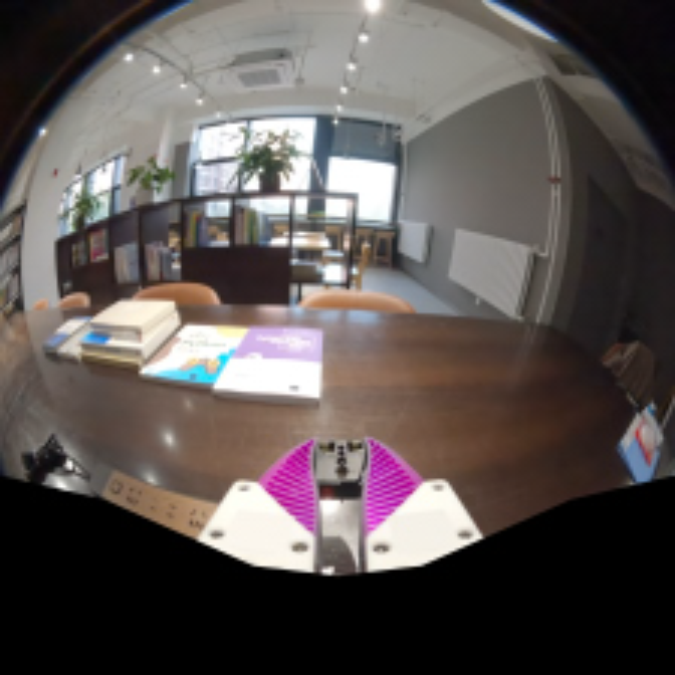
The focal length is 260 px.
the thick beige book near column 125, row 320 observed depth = 47.6cm
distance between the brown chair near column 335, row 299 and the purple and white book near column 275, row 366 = 46.5cm
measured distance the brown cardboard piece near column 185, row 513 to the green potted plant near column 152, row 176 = 242.5cm
